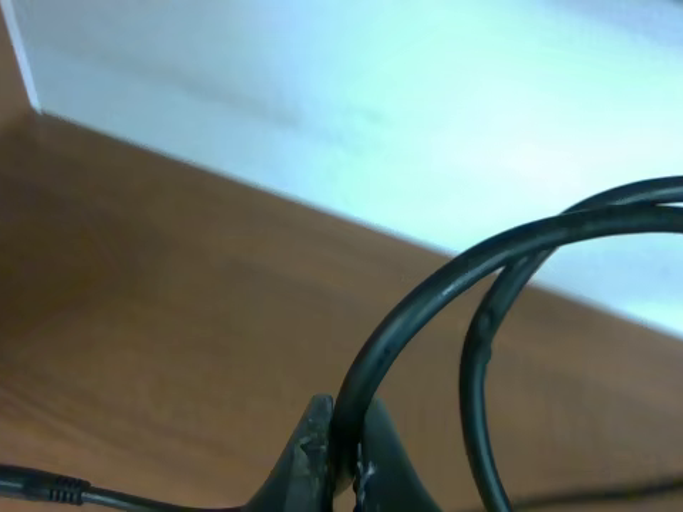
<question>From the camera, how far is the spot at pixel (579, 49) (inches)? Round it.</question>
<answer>19 inches</answer>
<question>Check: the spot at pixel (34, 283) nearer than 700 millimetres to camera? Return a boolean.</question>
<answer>true</answer>
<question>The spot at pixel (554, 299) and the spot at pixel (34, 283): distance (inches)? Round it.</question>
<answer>27 inches</answer>
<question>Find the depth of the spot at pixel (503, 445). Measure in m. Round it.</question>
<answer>0.50 metres</answer>
